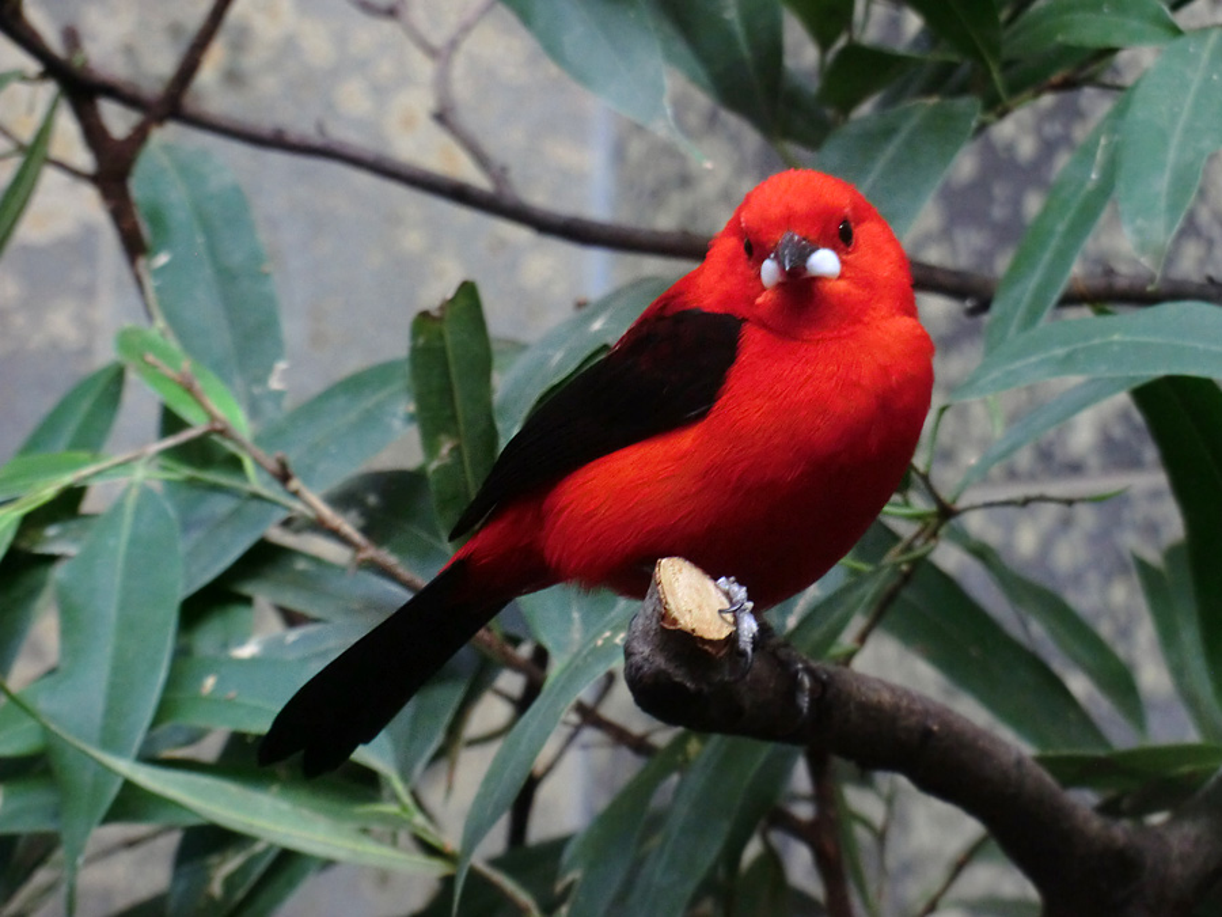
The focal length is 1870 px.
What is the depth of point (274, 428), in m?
0.452
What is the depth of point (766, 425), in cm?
35.8
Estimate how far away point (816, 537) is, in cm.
35.9
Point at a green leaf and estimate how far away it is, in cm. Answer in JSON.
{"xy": [113, 650], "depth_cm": 40.4}
